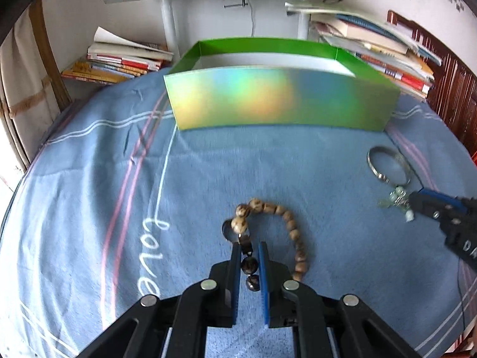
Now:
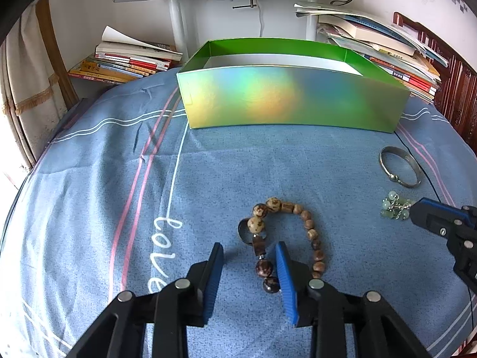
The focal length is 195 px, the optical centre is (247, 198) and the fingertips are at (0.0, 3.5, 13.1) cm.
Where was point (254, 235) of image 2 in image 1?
[240, 235]
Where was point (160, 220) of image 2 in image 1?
[148, 222]
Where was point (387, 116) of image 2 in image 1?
[378, 115]
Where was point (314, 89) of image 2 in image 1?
[304, 89]
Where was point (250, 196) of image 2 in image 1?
[234, 197]
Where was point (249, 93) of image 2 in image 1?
[238, 94]
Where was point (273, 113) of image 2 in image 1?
[261, 113]
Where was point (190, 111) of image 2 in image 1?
[178, 113]
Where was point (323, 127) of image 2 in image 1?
[312, 128]
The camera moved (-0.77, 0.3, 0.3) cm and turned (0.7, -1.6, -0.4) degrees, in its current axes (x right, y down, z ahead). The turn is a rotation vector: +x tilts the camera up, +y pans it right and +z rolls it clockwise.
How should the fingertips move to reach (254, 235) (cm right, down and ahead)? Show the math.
In image 1: (240, 235)
Lens distortion: small
With the camera's turn undone = (240, 235) rotated by (-0.7, 1.6, 0.4) degrees = (245, 237)
Shift in x = 245 − 254 = -9 px, too small to triangulate
Estimated depth ≈ 12.9 cm
Right of the camera = (x − centre x) × depth ÷ focal length = (254 − 247) × 12.9 ÷ 195 = 0.5 cm
Down from the camera = (y − centre y) × depth ÷ focal length = (235 − 198) × 12.9 ÷ 195 = 2.4 cm
From the fingertips = (right, down, depth) − fingertips = (0.5, 2.4, 12.9) − (0.0, 3.5, 13.1) = (0.5, -1.1, -0.2) cm
Is that point where the fingertips would close? yes
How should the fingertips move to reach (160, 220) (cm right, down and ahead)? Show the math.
In image 1: (148, 222)
Lens distortion: too large to triangulate
Estimated depth ≈ 14.5 cm
Right of the camera ≈ -7.1 cm
Down from the camera ≈ 1.8 cm
From the fingertips = (right, down, depth) − fingertips = (-7.1, 1.8, 14.5) − (0.0, 3.5, 13.1) = (-7.1, -1.7, 1.4) cm
Is that point where the fingertips would close? no
